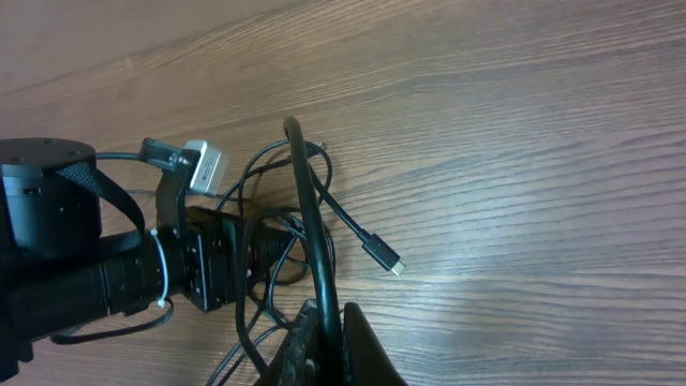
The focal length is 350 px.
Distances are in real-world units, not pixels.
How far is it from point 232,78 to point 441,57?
11.37 inches

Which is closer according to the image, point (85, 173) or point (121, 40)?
point (85, 173)

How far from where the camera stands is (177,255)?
264 millimetres

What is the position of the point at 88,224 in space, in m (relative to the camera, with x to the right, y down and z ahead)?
(-0.155, 0.020, 0.213)

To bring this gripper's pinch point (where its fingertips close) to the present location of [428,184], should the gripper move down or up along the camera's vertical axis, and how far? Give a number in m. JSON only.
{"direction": "up", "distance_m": 0.042}

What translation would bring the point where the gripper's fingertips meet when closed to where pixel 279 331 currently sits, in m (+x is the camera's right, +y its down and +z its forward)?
(-0.068, 0.123, 0.296)

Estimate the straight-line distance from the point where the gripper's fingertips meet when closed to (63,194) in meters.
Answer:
0.189

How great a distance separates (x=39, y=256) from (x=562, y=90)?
0.444 meters

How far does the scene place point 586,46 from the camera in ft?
1.131

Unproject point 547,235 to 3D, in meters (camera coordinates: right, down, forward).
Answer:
(0.193, 0.041, 0.322)

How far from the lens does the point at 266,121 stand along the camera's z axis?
1.512 feet

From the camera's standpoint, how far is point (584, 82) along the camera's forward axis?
338 mm

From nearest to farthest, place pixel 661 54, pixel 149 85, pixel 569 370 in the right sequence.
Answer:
pixel 569 370 → pixel 661 54 → pixel 149 85

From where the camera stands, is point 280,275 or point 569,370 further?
point 280,275

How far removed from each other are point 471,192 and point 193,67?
17.46 inches

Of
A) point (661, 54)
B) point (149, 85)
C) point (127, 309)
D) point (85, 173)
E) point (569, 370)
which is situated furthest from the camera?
point (149, 85)

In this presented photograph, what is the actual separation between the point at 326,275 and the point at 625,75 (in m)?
0.387

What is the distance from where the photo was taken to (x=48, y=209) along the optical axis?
19.3cm

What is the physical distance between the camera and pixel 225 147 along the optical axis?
0.475 m

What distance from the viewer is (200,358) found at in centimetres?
41.7

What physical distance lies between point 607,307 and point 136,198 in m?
0.579

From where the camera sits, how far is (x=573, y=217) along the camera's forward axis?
1.041 feet

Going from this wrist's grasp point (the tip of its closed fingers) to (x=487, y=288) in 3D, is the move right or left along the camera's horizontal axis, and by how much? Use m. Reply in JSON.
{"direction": "right", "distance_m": 0.140}

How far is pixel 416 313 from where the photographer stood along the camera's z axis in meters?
0.346

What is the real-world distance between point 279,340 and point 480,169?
0.937ft

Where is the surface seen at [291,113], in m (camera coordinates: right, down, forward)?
(-0.063, -0.101, 0.450)

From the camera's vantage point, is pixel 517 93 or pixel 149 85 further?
pixel 149 85
